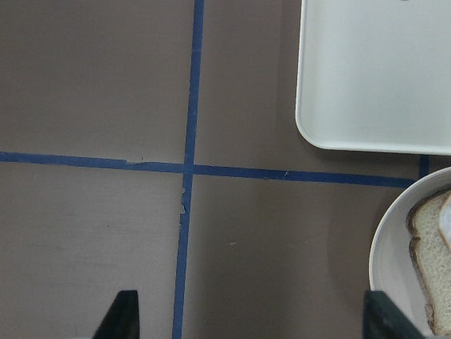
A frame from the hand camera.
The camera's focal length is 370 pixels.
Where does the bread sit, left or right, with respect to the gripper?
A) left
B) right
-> B)
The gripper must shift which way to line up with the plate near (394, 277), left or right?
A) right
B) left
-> A)
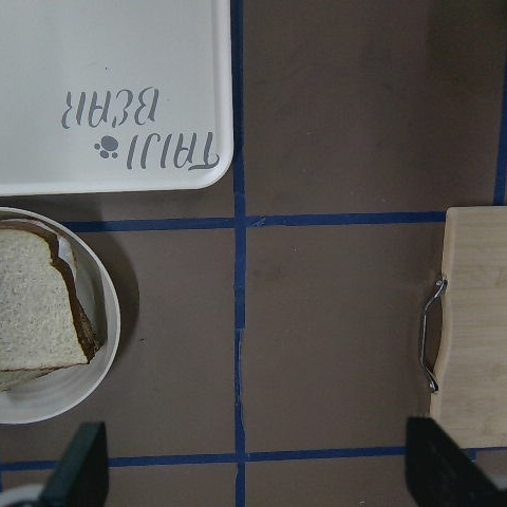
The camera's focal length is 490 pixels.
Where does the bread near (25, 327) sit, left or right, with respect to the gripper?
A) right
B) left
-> B)
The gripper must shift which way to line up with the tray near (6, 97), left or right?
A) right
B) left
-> B)
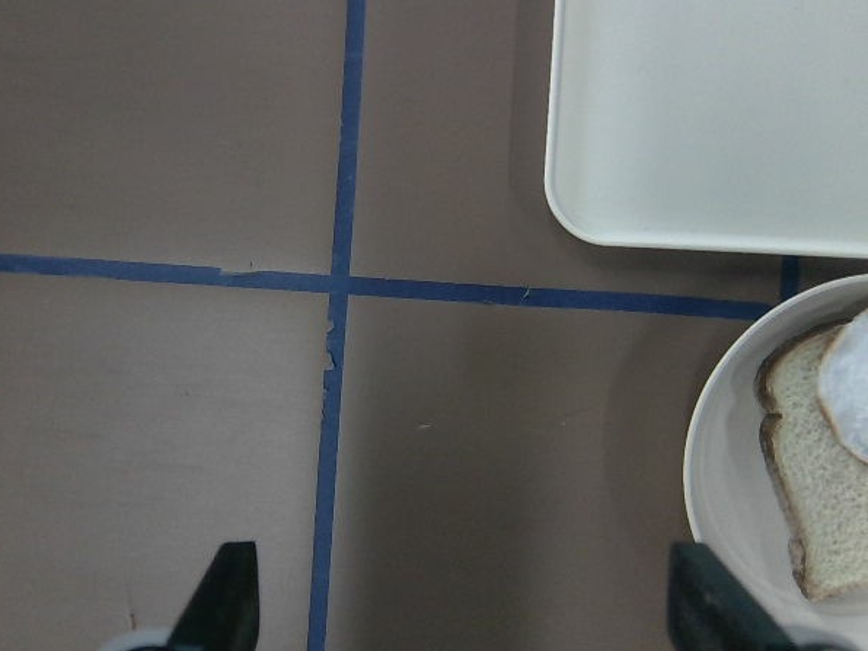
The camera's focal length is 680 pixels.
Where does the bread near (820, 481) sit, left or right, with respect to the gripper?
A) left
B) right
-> B)
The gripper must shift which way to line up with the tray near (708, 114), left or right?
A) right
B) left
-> A)
